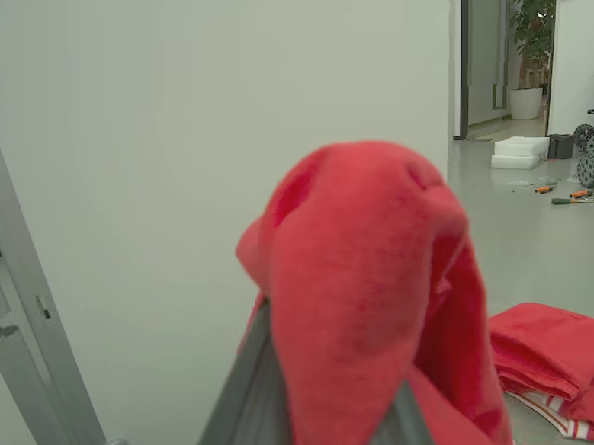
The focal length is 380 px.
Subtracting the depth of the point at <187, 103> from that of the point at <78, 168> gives -73 millimetres.
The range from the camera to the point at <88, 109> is 474 millimetres.
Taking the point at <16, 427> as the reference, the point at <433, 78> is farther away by 442 millimetres.
